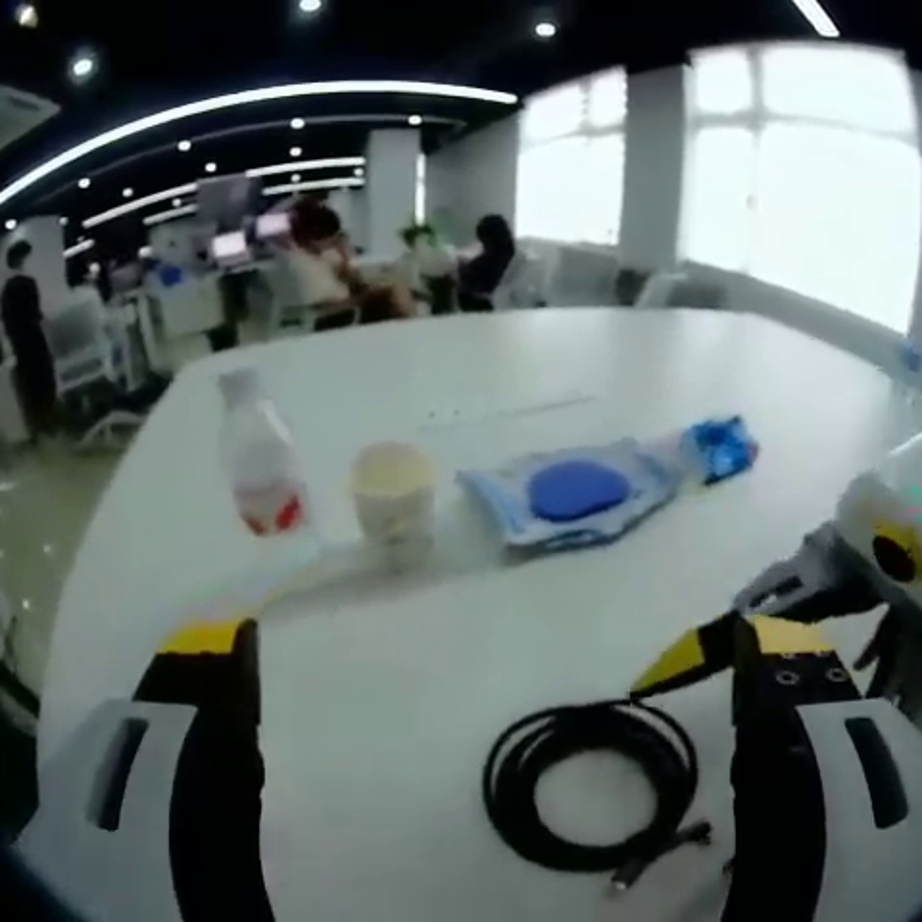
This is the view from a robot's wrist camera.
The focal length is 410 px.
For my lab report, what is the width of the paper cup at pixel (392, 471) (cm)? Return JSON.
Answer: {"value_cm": 5.5}
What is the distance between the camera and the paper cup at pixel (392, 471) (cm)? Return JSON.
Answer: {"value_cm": 30.3}
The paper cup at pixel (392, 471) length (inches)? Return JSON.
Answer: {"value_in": 3.9}
